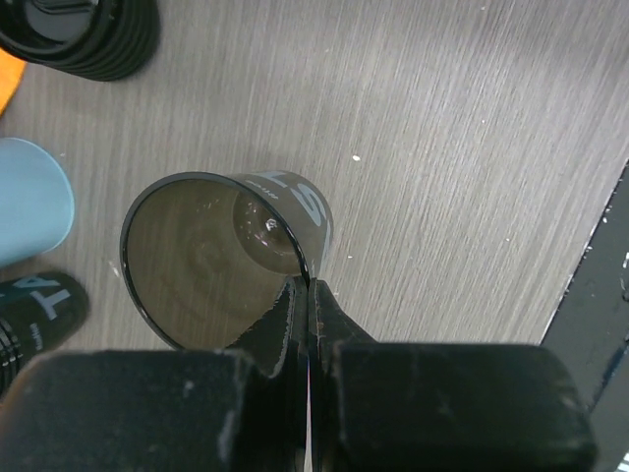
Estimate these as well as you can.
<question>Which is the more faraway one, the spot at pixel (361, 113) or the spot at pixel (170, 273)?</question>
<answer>the spot at pixel (361, 113)</answer>
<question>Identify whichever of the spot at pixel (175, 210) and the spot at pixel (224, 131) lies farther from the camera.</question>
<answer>the spot at pixel (224, 131)</answer>
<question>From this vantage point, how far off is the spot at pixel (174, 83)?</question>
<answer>30.6 cm</answer>
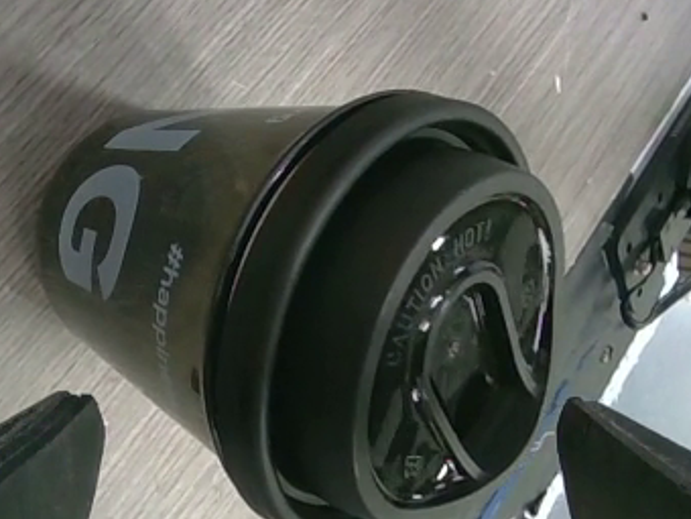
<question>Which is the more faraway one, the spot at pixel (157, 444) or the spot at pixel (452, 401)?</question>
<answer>the spot at pixel (157, 444)</answer>
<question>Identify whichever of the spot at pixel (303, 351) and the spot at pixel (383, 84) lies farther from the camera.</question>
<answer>the spot at pixel (383, 84)</answer>
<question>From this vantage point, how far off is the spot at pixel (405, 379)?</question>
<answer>13.5 cm</answer>
